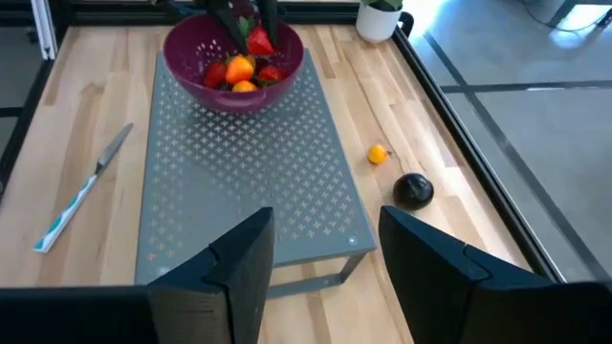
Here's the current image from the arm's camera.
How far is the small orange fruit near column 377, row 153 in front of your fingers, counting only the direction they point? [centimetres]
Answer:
40.0 cm.
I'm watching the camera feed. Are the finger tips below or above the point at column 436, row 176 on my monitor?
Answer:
In the camera image, the finger tips are below the point at column 436, row 176.
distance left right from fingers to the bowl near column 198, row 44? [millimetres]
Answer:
Probably 138 mm to the left.
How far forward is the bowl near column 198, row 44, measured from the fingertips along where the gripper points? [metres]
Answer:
0.305 m or so.
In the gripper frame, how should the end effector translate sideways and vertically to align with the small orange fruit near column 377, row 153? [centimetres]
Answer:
In the gripper's own frame, pointing the fingers straight at the small orange fruit near column 377, row 153 calls for a shift of 11.0 cm to the right and 10.1 cm down.
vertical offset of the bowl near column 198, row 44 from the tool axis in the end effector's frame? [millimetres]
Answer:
In the tool frame, the vertical correction needed to align with the bowl near column 198, row 44 is 66 mm up.
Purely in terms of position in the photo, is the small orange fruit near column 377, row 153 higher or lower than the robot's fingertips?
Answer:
The small orange fruit near column 377, row 153 is higher in the photo.
